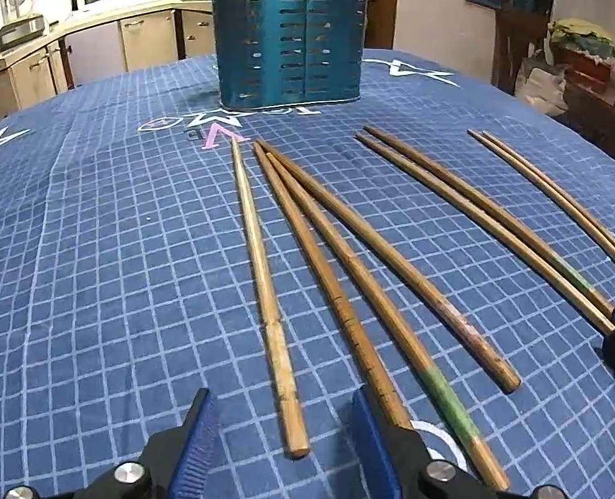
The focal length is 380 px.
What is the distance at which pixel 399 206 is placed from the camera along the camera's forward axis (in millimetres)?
221

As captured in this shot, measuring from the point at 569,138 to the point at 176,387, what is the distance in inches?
19.80

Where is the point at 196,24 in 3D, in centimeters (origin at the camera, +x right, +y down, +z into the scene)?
(-53.4, -118.1, 165.6)

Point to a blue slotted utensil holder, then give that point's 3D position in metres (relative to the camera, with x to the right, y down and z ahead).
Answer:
(289, 40), at (-0.013, -0.195, 0.314)

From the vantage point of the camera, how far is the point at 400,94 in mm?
410

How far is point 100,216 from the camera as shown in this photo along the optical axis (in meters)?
0.211

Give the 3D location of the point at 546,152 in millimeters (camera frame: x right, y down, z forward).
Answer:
(244, -109, 329)

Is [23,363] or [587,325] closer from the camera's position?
[23,363]

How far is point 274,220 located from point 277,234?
14mm

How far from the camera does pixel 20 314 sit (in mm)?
148

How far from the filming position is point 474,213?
0.701ft

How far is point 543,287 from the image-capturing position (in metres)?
0.174

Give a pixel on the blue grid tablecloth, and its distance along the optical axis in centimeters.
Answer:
(35, 297), 15.7 centimeters

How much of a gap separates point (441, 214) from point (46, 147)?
0.360m

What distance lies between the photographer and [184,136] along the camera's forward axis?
0.297m

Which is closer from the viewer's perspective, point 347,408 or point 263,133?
point 347,408

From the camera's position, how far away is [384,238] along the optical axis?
0.196 metres

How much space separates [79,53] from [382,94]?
2.710m

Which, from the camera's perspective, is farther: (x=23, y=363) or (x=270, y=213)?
(x=270, y=213)
